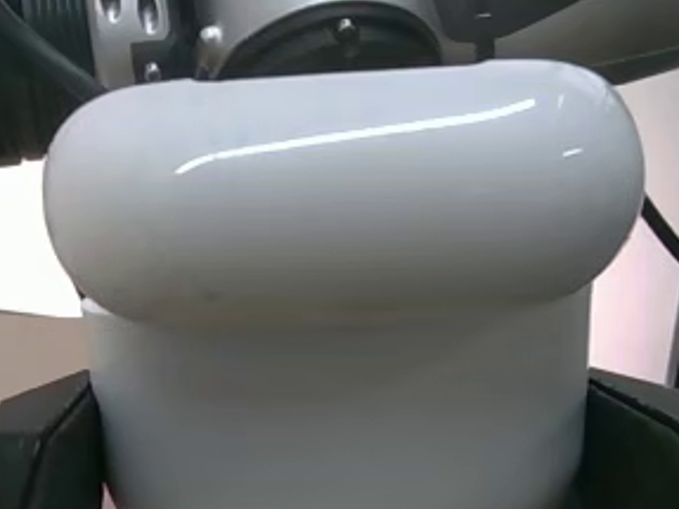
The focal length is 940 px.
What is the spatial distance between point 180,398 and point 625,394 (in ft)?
0.140

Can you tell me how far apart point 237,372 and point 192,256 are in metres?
0.016

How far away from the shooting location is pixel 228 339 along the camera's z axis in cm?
8.5

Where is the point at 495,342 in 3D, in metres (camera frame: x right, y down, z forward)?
(0.014, 0.008, 0.088)

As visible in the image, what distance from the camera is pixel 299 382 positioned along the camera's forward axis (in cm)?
8.8

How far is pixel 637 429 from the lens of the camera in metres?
0.086

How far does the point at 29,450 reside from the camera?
7.6cm

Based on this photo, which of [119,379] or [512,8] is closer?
[119,379]

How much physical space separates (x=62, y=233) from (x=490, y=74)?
0.039 metres

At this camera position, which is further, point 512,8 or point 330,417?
point 512,8

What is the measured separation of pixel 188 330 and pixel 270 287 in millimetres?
11

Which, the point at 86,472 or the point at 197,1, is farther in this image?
the point at 197,1

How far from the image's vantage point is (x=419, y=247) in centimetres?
7.8

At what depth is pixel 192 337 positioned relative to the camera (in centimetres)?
8.5

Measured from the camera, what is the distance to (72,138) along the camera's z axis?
0.261 ft

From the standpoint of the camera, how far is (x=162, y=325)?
3.28 inches

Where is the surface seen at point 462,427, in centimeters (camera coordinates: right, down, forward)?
(1.2, 1.7, 9.1)

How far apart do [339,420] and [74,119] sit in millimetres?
37

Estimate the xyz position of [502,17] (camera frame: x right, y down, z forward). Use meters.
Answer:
(0.045, -0.065, 0.272)

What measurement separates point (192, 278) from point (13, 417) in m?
0.025

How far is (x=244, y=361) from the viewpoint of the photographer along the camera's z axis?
8.6 centimetres
